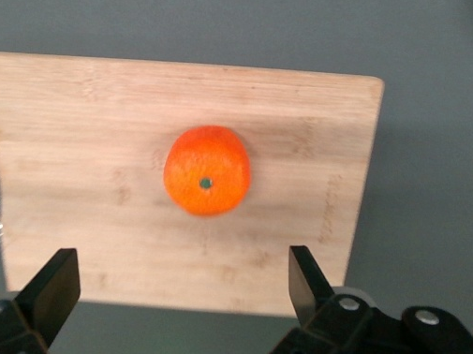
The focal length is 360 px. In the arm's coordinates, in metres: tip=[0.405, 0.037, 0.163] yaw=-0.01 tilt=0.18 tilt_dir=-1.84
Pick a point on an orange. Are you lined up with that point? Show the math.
Orange: pixel (208, 167)
Going straight down, the gripper lands at: (199, 187)
Gap right in the image ≈ 0.007 m
Gap up in the image ≈ 0.014 m
Image right, in the arm's axes = (cos(yaw), sin(yaw)) = (cos(-0.01), sin(-0.01)) = (1.000, -0.010)
Image up, in the arm's axes = (-sin(yaw), cos(yaw)) = (0.010, 1.000)
Move = gap right × image right + gap up × image up = 0.007 × (1.000, -0.010) + 0.014 × (0.010, 1.000) = (0.007, 0.014) m
Target = tip + move = (0.405, 0.037) + (0.007, 0.014) = (0.412, 0.051) m
Length of the move = √(0.007² + 0.014²) = 0.016 m
Lined up (within 0.02 m)? 0.016 < 0.02, so yes
